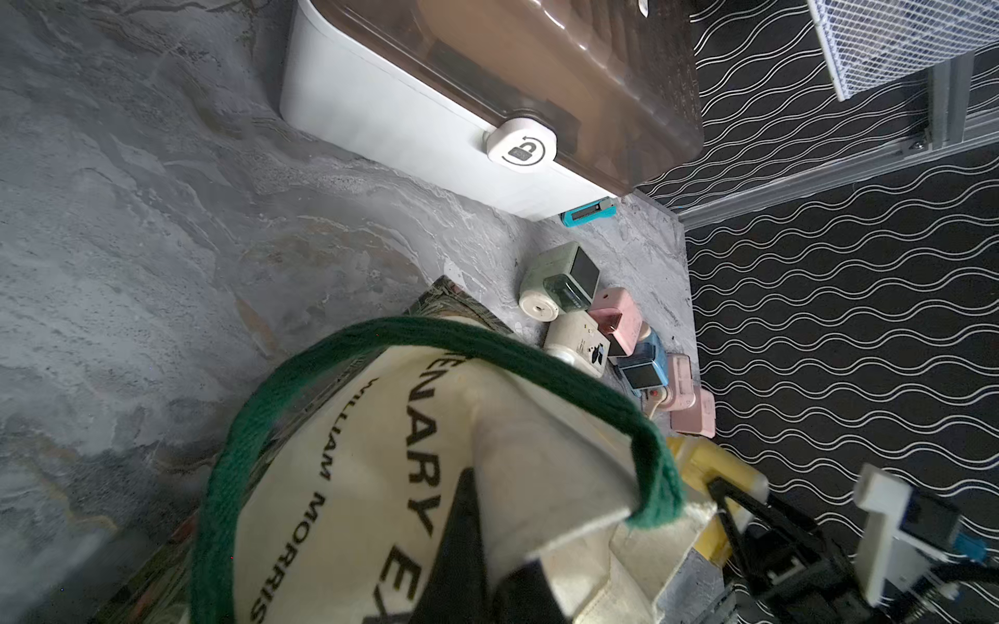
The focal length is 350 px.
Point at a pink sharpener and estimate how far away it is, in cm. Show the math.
Pixel: (695, 419)
Endpoints: (670, 412), (715, 412)
Apparent span = 715 - 670 = 45 px
Physical span ~ 7.8 cm
Depth = focal length * physical span / apparent span = 350 * 7.8 / 45 = 60.7 cm
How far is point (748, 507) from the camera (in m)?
0.343
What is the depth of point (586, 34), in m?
0.203
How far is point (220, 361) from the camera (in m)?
0.239
